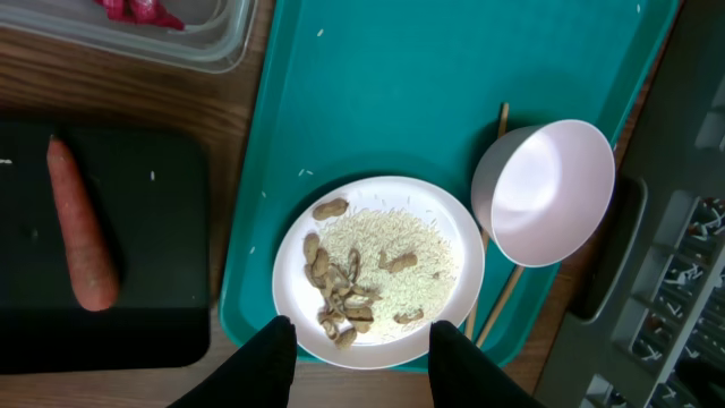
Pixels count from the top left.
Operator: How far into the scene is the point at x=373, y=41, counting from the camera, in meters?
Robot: 0.274 meters
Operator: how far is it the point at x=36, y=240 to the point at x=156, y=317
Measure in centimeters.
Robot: 10.5 centimeters
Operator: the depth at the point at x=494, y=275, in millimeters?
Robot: 360 millimeters
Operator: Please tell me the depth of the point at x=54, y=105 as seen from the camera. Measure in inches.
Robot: 9.9 inches
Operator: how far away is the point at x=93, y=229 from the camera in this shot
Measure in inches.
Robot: 10.4 inches
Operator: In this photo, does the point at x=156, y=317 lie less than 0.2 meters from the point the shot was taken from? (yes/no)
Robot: no
